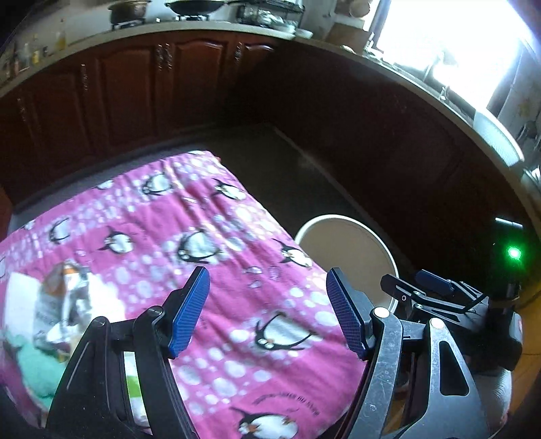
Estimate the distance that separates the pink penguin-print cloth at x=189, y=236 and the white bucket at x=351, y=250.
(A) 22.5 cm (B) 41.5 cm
(B)
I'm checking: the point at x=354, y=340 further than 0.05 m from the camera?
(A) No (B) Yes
(B)
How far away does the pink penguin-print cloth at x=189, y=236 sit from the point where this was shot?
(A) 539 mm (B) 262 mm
(B)
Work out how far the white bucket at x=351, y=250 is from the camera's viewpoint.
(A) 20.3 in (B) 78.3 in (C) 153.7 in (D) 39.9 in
(A)
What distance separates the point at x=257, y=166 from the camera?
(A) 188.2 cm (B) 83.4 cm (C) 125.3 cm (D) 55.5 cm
(C)
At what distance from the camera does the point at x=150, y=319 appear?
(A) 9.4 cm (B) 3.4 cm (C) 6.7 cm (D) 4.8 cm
(C)
